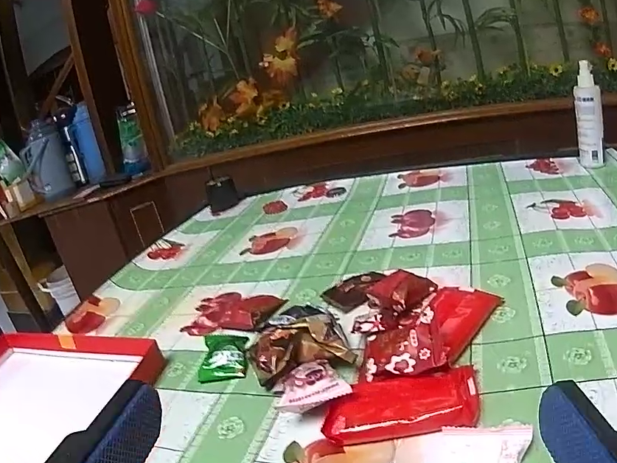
Input: From the camera, how far is the long red packet located at (383, 410)?
Output: 28.7 cm
Input: Length of the long red packet located at (383, 410) (longest side)?
Output: 10.4 cm
